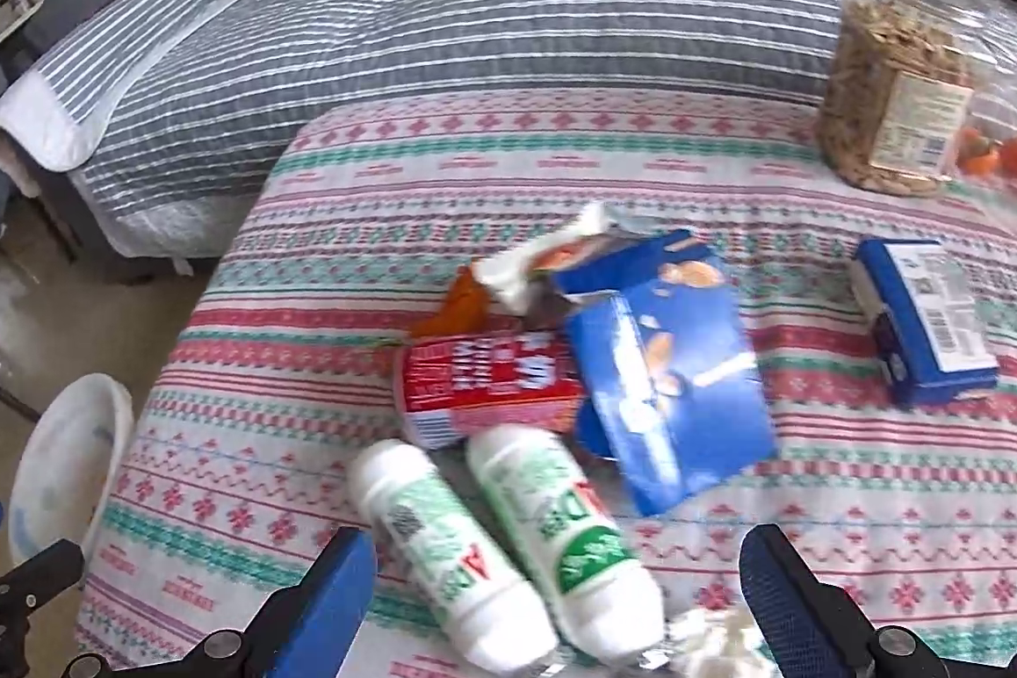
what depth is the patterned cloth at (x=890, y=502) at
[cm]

20.2

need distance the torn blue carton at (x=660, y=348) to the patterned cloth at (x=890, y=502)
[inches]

4.9

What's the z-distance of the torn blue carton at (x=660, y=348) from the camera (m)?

0.204

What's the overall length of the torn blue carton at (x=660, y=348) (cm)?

10.3

